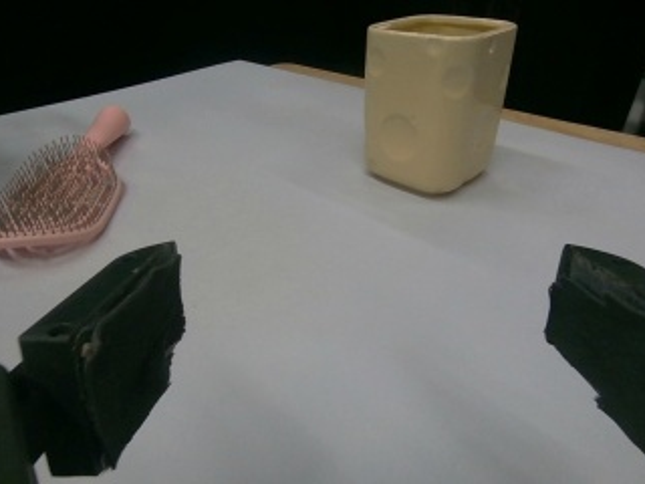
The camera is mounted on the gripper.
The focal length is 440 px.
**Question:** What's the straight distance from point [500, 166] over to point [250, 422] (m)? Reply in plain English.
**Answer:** The distance separating point [500, 166] and point [250, 422] is roughly 0.290 meters.

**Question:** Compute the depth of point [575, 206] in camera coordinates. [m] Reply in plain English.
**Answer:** Point [575, 206] is at a depth of 0.308 meters.

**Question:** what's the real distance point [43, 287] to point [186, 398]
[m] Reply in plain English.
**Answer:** Point [186, 398] lies at a distance from point [43, 287] of about 0.127 meters.

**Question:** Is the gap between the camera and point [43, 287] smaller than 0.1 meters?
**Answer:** No

